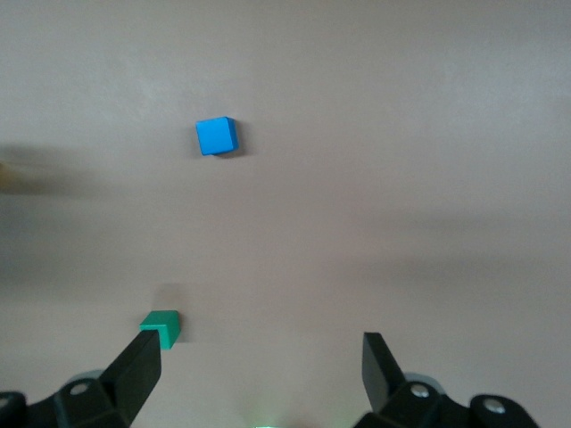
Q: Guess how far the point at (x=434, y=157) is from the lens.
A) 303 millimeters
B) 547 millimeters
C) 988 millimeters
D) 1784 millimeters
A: B
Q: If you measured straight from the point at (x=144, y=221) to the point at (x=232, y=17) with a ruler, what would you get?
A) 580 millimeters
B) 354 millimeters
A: B
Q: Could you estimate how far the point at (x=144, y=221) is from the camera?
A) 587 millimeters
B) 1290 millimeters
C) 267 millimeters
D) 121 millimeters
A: A
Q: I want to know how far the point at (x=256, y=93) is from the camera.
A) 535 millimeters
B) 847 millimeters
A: A
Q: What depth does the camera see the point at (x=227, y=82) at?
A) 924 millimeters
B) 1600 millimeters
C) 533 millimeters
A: C
